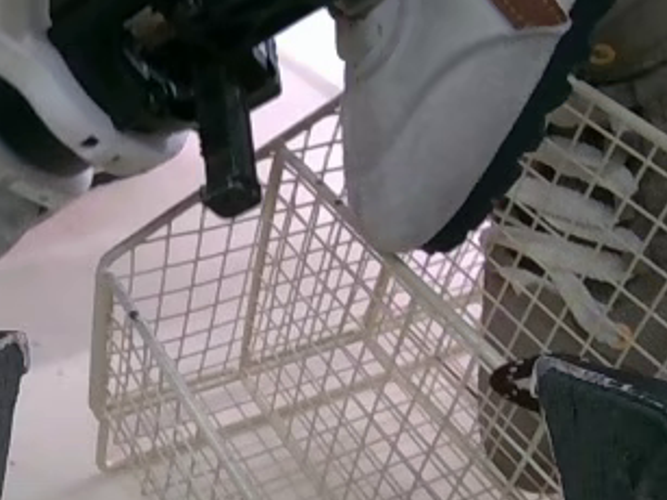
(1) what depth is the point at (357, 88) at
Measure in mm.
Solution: 203 millimeters.
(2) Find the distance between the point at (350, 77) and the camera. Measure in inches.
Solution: 8.1 inches.
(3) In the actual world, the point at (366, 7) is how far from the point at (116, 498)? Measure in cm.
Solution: 22.1 centimeters.
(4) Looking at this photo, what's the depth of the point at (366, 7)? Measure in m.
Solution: 0.189 meters.
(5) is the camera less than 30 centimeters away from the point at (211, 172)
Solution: Yes.
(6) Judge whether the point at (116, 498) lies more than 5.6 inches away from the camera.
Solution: Yes.
